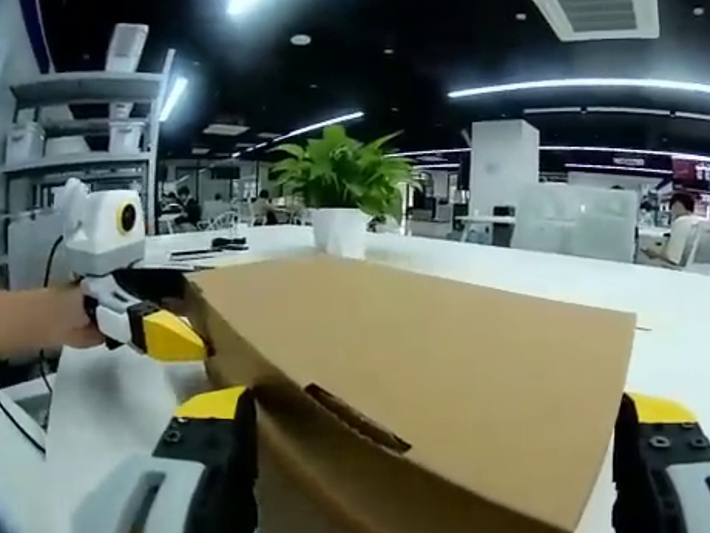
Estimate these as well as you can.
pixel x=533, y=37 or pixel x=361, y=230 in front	pixel x=361, y=230
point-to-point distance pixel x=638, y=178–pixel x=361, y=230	5.75 m
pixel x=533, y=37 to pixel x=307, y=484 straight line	3.39 m
